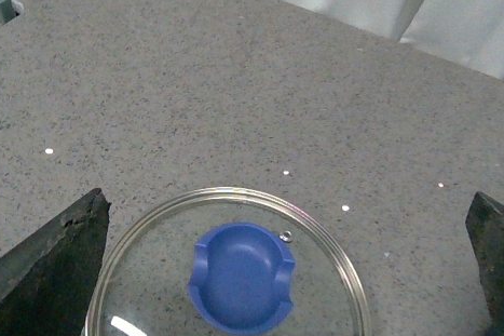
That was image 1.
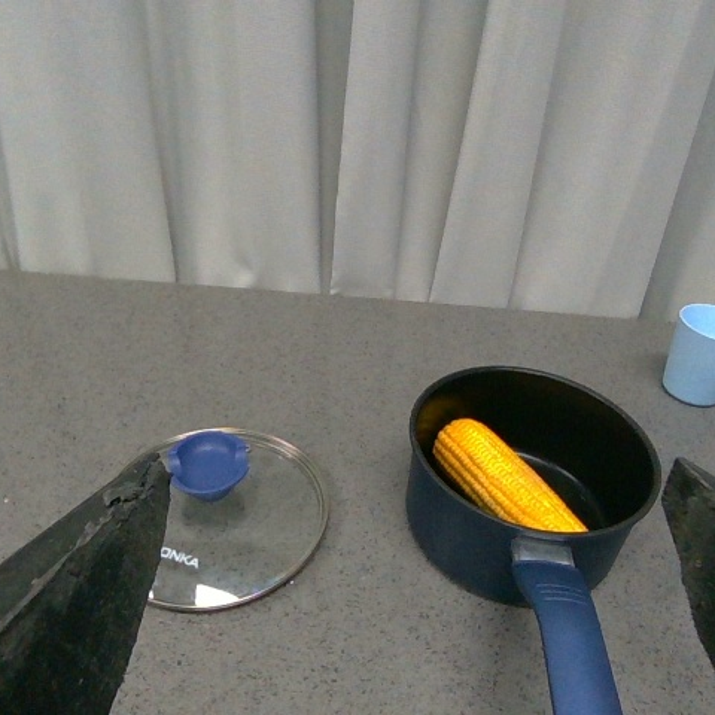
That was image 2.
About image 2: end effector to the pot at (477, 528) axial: 0.172 meters
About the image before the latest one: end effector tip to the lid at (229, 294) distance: 0.136 meters
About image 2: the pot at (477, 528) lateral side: Right
